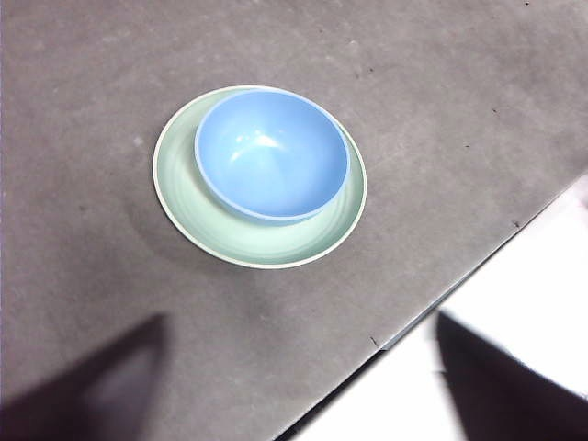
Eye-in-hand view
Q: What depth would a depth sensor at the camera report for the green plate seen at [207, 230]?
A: 37.3 centimetres
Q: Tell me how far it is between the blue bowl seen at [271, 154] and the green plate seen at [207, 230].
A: 10.5 centimetres
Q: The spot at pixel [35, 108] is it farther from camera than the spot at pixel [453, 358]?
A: yes
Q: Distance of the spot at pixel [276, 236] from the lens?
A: 38.5 centimetres
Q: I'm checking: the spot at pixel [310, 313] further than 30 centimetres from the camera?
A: yes
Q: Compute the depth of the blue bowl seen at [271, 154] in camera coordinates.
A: 42.3 centimetres
